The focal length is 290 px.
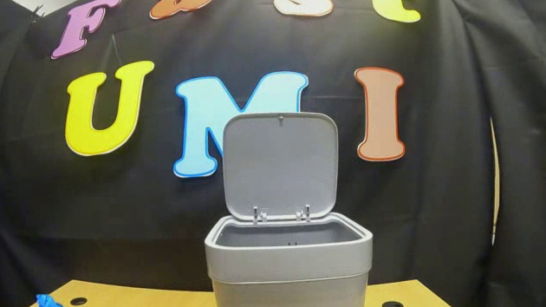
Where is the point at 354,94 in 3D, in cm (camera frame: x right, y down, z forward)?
(20.9, -18.8, 70.0)

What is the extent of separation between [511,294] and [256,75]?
99.9 cm

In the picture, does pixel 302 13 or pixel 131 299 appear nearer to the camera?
pixel 131 299

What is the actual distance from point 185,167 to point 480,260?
36.81 inches

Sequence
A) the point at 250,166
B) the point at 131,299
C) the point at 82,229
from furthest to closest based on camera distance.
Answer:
the point at 82,229
the point at 131,299
the point at 250,166

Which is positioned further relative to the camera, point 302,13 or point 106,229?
point 302,13

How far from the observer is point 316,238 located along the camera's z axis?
44.9 cm

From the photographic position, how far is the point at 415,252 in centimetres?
70.4

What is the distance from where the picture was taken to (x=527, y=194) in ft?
1.602

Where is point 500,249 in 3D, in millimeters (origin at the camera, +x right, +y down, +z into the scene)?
(653, 269, 540)

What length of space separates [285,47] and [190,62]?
26.0cm

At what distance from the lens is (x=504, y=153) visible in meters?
0.574

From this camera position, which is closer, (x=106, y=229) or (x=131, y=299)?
(x=131, y=299)

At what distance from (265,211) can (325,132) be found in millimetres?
181

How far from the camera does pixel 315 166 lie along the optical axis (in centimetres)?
45.5

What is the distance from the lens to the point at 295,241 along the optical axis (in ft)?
1.473

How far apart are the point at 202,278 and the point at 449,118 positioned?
89.8cm

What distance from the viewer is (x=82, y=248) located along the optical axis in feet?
2.131

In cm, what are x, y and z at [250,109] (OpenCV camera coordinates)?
(-5.5, -12.5, 67.7)

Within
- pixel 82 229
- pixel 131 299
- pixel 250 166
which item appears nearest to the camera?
pixel 250 166

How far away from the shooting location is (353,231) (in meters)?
0.352

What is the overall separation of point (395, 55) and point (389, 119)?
239mm

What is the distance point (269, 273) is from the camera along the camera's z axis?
0.263 metres
